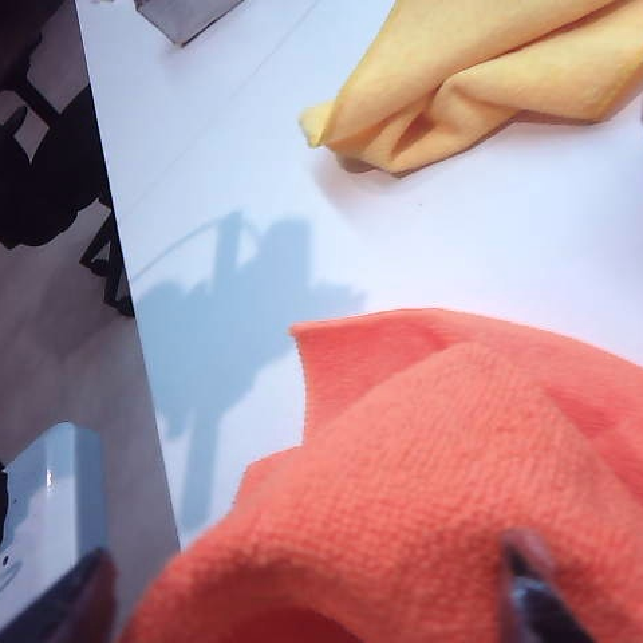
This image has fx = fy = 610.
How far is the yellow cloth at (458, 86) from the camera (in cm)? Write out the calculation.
Physical span ≈ 12.2 cm
Endpoints: (343, 86), (632, 86)
Span in pixels = 632 - 343 = 289 px
Depth = focal length × physical span / span in pixels = 610 × 12.2 / 289 = 25.8 cm
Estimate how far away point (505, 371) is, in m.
0.140
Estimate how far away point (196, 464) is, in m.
0.291
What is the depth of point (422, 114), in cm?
27.9
